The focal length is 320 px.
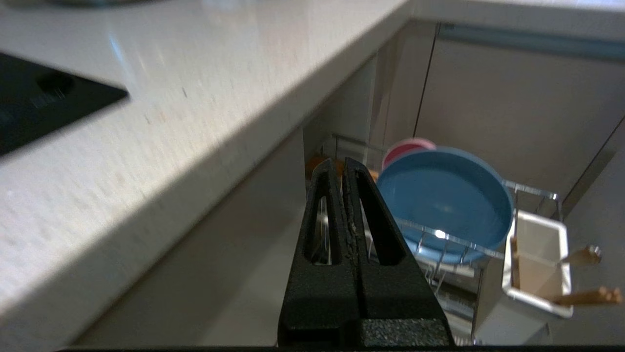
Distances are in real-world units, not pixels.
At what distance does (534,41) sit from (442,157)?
0.25 metres

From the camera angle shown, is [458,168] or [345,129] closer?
[458,168]

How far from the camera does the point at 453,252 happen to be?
1.576 ft

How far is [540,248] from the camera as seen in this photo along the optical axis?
448 millimetres

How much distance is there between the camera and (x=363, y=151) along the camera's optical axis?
2.236 ft

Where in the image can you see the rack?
[530,192]

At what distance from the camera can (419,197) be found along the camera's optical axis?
1.646ft

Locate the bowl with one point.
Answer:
(407, 146)

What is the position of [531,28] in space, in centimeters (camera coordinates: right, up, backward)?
(34.0, 23.7, -48.8)

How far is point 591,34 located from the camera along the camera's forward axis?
1.500ft

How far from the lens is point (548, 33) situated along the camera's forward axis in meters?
0.48

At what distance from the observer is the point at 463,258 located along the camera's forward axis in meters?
0.47

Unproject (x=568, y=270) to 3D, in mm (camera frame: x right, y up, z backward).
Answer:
(324, -112, -399)

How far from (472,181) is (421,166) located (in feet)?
0.25

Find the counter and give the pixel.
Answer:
[195, 147]

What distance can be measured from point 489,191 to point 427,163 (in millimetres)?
93

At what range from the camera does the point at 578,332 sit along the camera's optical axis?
0.42m

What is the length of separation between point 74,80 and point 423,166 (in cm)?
43.2

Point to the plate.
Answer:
(442, 200)
